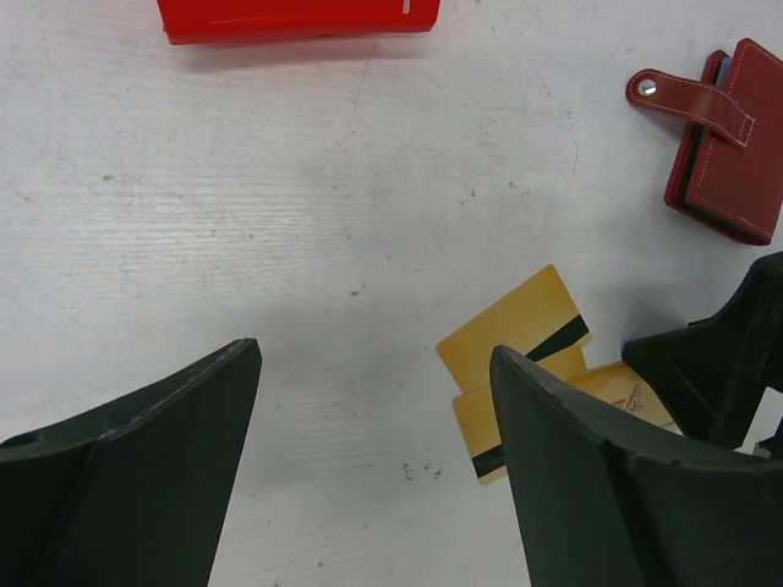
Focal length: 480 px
1. The card holder at pixel x=727, y=171 stays where it is. Does the gold credit card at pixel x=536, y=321 need to be moved left or right to reach it?
[A] left
[B] right
[B] right
2. On screen, is the gold credit card positioned down or up compared with the card holder at pixel x=727, y=171?
[A] down
[B] up
[A] down
